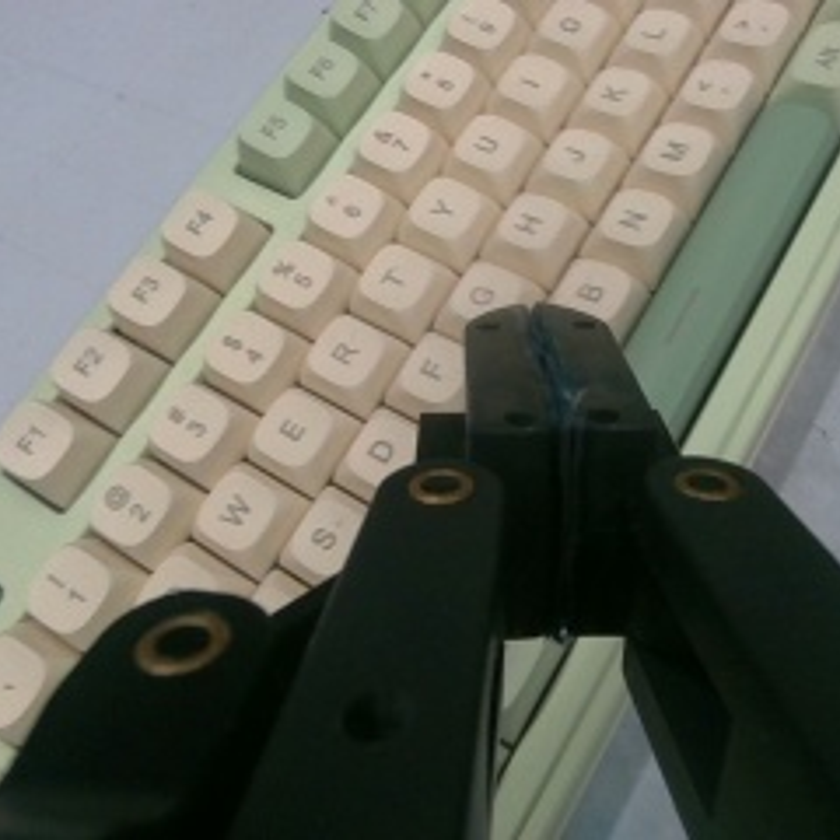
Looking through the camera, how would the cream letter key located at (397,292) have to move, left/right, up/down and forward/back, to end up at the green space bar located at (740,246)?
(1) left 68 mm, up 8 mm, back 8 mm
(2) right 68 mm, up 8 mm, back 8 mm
2

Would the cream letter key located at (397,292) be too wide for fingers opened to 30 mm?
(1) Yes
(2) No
2

